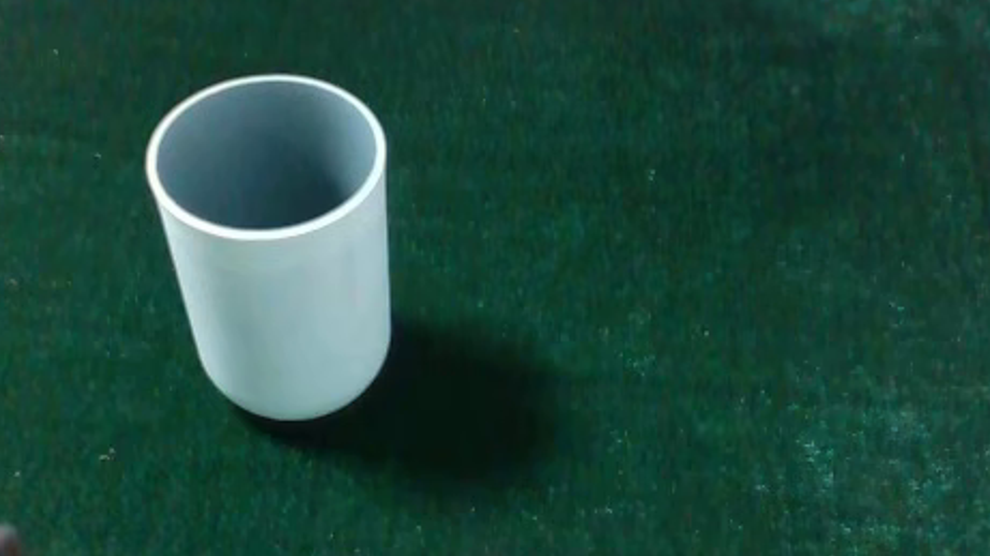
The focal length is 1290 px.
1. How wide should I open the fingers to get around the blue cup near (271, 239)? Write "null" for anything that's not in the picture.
6.6 cm
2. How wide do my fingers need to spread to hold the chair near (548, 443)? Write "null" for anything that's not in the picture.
null
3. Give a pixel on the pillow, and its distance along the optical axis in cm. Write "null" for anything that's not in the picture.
null
